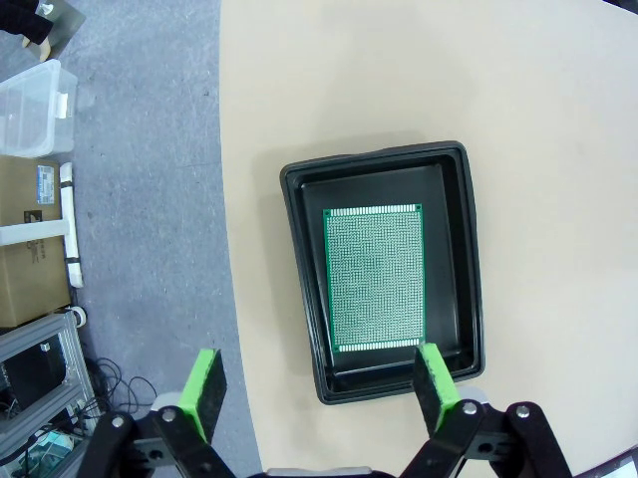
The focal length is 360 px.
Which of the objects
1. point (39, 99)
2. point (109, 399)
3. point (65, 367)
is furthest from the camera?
point (109, 399)

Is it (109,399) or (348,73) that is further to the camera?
(109,399)

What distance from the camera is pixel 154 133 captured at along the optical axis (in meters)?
1.139

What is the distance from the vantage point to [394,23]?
263 mm

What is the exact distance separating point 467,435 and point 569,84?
1.119 feet

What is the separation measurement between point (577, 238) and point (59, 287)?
1.569m

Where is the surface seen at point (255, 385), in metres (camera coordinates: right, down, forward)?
(-0.057, 0.128, 0.303)

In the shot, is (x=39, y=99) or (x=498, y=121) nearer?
(x=498, y=121)

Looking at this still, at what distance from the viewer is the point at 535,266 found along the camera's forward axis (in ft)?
0.933

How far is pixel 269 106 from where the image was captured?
274mm

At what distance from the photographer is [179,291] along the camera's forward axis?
1205 mm

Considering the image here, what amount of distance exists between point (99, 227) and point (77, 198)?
16.1 centimetres

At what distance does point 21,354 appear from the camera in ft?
2.924

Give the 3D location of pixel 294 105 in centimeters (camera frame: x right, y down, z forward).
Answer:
(-2.0, -11.2, 27.4)

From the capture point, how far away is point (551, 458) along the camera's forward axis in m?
0.068

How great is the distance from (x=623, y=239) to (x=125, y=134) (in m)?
1.400

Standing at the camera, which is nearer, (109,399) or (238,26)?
(238,26)

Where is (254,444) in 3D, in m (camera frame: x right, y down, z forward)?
(-0.259, 0.806, 1.270)

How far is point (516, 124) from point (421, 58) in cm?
10.2

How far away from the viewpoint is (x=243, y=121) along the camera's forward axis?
0.276 metres

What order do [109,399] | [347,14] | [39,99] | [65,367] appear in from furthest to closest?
[109,399] → [65,367] → [39,99] → [347,14]

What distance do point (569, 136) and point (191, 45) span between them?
1235 millimetres

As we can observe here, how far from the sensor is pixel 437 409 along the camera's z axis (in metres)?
0.102
